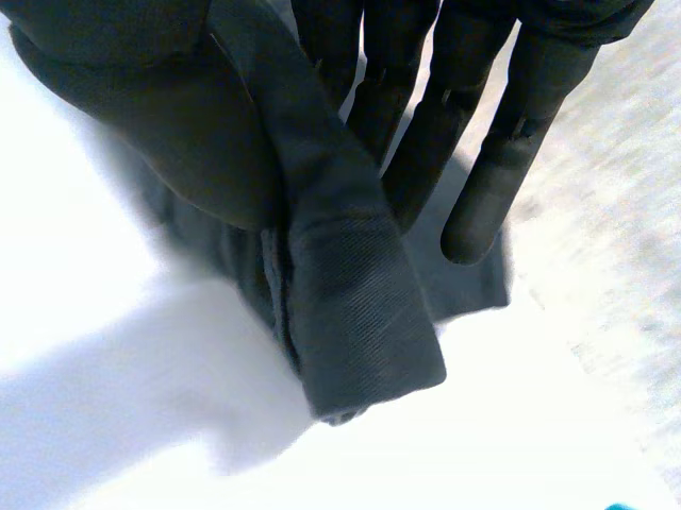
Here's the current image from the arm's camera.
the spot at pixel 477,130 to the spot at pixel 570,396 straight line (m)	0.366
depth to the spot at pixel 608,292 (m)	0.530
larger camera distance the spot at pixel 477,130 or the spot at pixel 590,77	spot at pixel 477,130
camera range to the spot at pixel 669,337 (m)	0.500
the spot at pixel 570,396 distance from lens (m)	0.490
